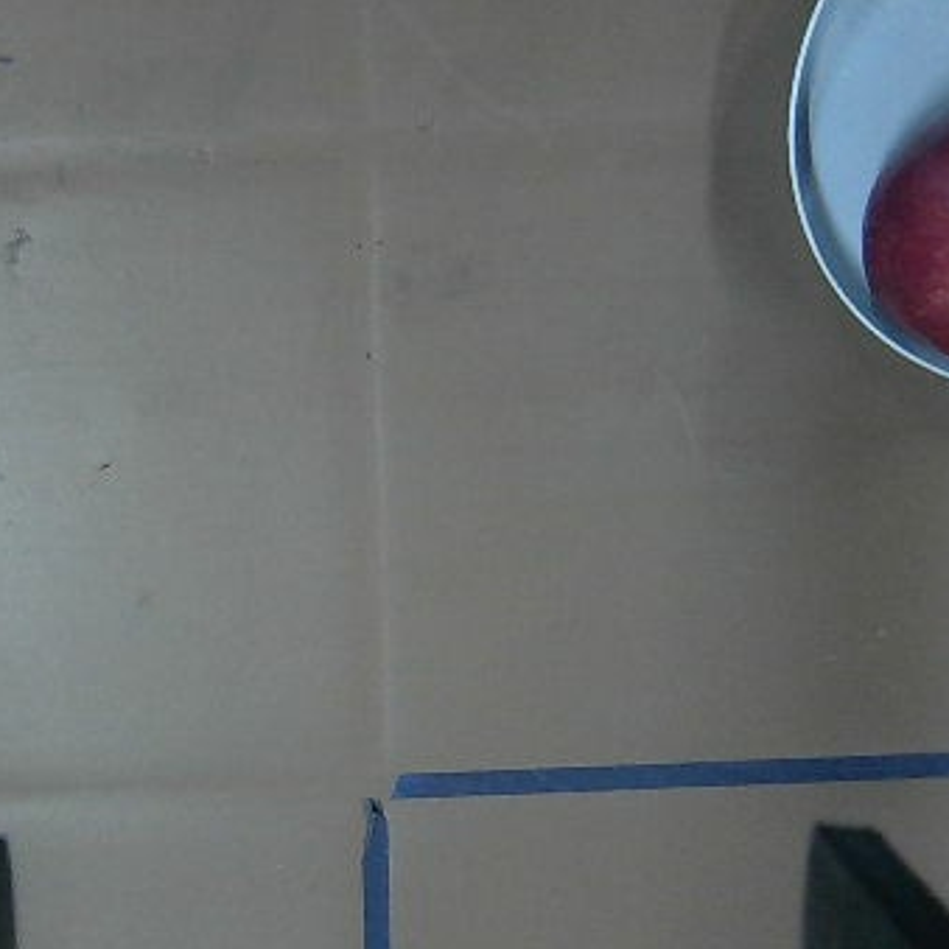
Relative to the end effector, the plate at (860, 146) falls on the right.
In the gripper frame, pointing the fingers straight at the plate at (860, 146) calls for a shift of 168 millimetres to the right and 112 millimetres up.
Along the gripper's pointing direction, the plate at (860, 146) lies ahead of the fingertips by 281 millimetres.
